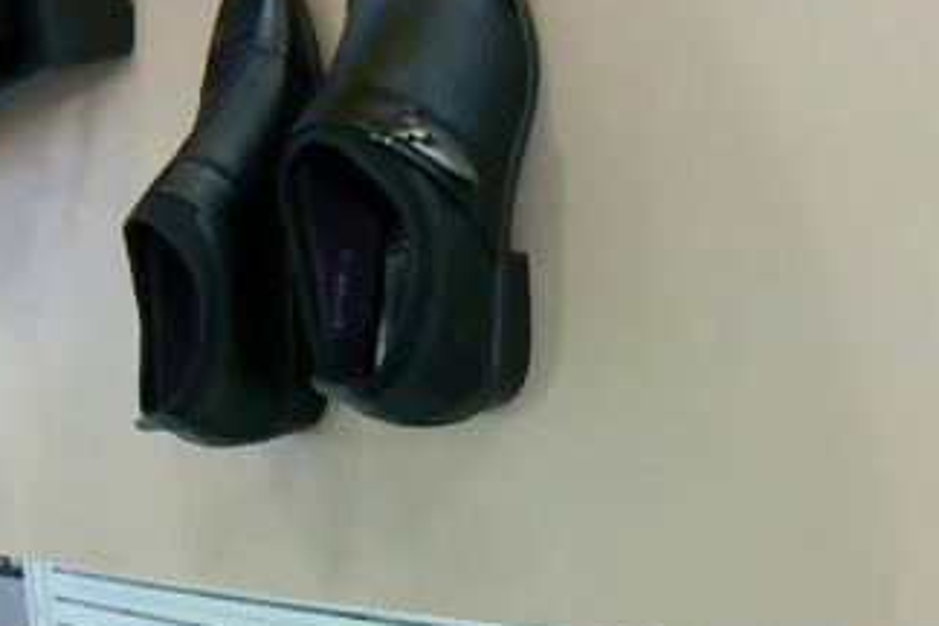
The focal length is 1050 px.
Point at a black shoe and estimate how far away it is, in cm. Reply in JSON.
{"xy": [398, 181], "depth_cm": 41.3}
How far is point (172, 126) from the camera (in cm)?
62.9
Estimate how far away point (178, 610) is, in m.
0.903
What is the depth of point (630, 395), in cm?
45.4
